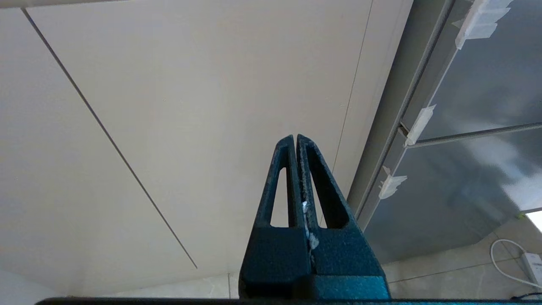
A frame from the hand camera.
From where this photo was taken, how far away is the surface at [45, 42] (millimeters)? -> 357
Give the 3D distance separating the surface at [45, 42] and the surface at [191, 140]. In millimeters, please. -> 257
Tell me the distance from the viewpoint to the surface at [191, 140]. In millimeters, please. -> 537
Looking at this photo, what's the depth of the surface at [31, 155] (millimeters)? -> 493
